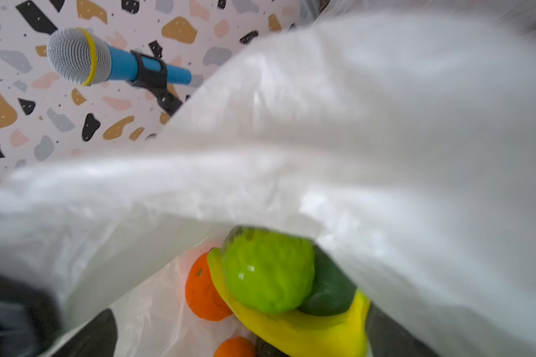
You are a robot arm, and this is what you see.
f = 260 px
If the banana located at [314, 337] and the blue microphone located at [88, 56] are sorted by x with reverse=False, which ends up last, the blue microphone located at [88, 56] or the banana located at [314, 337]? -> the banana
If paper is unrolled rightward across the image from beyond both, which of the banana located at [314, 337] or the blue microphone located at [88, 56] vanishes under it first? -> the blue microphone
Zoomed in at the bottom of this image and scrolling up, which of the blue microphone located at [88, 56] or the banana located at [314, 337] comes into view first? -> the banana
